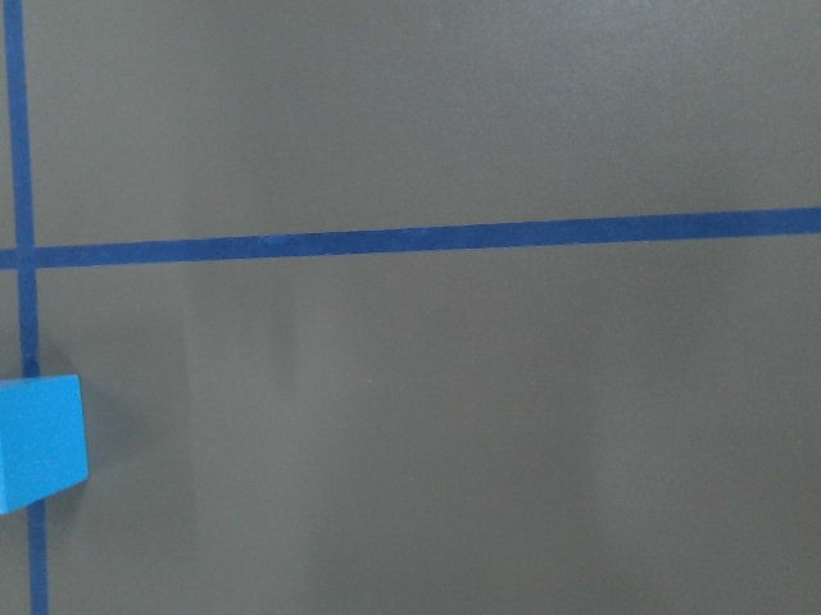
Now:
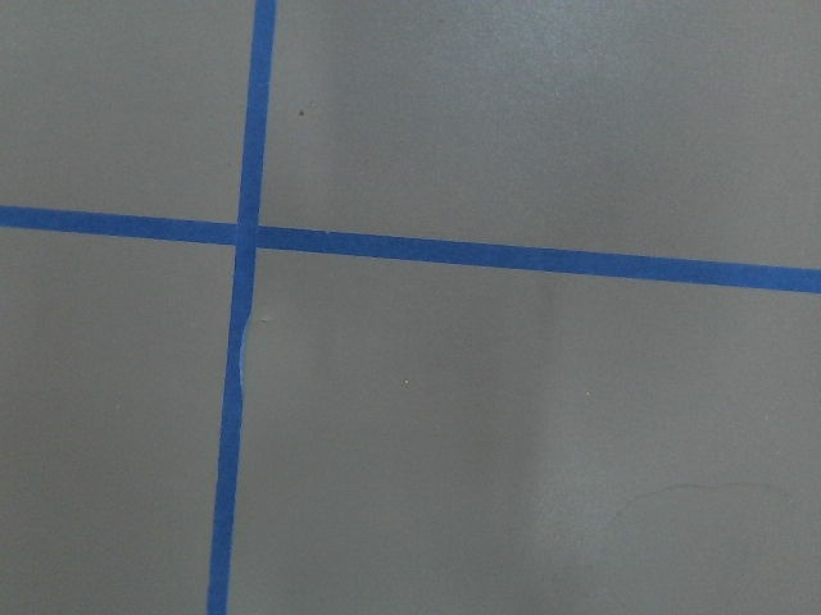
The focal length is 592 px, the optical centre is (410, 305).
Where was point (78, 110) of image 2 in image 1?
[695, 95]
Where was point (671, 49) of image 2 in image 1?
out of view
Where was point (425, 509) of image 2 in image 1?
out of view
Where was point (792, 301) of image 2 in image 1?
out of view
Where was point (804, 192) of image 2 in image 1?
out of view
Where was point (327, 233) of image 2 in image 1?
out of view
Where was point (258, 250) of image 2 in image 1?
out of view
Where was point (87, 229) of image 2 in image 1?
[721, 234]
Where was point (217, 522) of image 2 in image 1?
out of view
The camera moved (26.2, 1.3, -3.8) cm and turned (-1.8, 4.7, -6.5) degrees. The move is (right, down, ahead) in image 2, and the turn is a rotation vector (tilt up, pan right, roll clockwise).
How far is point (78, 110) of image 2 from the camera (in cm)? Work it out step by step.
In image 1: (695, 95)
Lens distortion: small
With the camera's turn undone = (695, 95) rotated by (1.8, -4.7, 6.5) degrees = (662, 112)
Parallax in x = 662 - 78 = 584 px
Pixels from centre = 662 - 410 = 252 px
Depth = (focal length * move right - pixels from centre * move ahead) / parallax = (592 * 26.2 - 252 * (-3.8)) / 584 = (15510.4 - (-957.6)) / 584 = 16468 / 584 = 28.2 cm
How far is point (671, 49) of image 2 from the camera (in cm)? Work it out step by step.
In image 1: out of view, so can't triangulate
Depth by eye ≈ 25.9 cm
